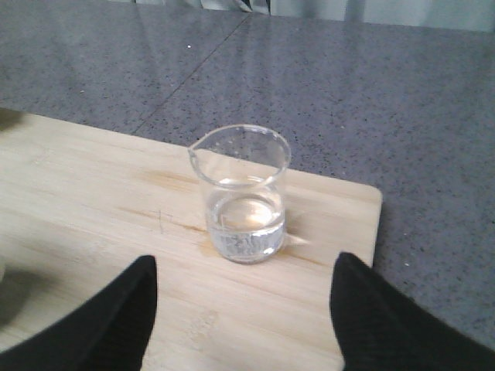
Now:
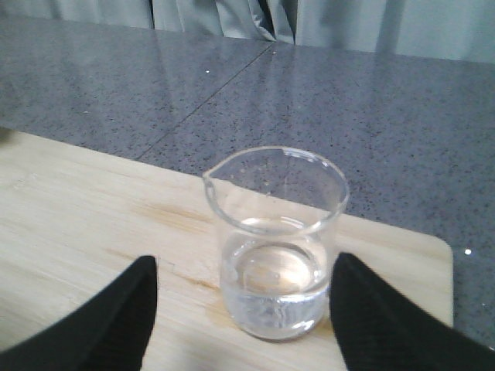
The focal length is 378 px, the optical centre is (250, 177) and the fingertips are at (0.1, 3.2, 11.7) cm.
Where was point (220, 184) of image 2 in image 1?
[201, 154]
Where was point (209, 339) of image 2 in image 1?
[201, 265]
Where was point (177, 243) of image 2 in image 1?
[172, 200]
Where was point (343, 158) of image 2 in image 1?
[308, 125]
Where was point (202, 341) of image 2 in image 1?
[195, 266]
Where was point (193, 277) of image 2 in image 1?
[187, 224]
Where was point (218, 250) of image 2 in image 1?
[204, 203]
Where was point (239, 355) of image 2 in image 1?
[222, 274]
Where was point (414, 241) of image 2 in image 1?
[354, 190]
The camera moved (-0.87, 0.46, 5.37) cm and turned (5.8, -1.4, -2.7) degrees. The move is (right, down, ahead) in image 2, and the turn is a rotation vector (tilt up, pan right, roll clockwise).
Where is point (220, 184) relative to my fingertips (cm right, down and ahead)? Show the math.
Match in image 1: (201, 154)
Lens distortion: small
Without the rotation = (201, 154) rotated by (-5.8, 1.4, 2.7) degrees = (211, 190)
Shift in x = 211 − 220 = -9 px, too small to triangulate
Estimated depth ≈ 13.6 cm
Right of the camera = (x − centre x) × depth / focal length = (220 − 250) × 13.6 / 378 = -1.1 cm
Down from the camera = (y − centre y) × depth / focal length = (184 − 177) × 13.6 / 378 = 0.3 cm
From the fingertips = (right, down, depth) − fingertips = (-1.1, 0.3, 13.6) − (0.1, 3.2, 11.7) = (-1.2, -2.9, 1.9) cm
Between the fingers? no
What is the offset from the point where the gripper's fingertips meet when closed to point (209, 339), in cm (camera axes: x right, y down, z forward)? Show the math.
Match in image 1: (201, 265)
Lens distortion: small
Without the rotation = (201, 265) rotated by (-5.8, 1.4, 2.7) degrees = (204, 304)
Shift in y = 304 − 339 = -35 px
Pixels from centre = 304 − 177 = 127 px
Depth = (focal length × move down − pixels from centre × move ahead) / shift = (378 × 0.46 − 127 × 5.37) / (-35) = (173.88 − 681.99) / (-35) = -508.11 / (-35) = 14.5 cm
Right of the camera = (x − centre x) × depth / focal length = (209 − 250) × 14.5 / 378 = -1.6 cm
Down from the camera = (y − centre y) × depth / focal length = (339 − 177) × 14.5 / 378 = 6.2 cm
From the fingertips = (right, down, depth) − fingertips = (-1.6, 6.2, 14.5) − (0.1, 3.2, 11.7) = (-1.7, 3.0, 2.8) cm
Between the fingers? no
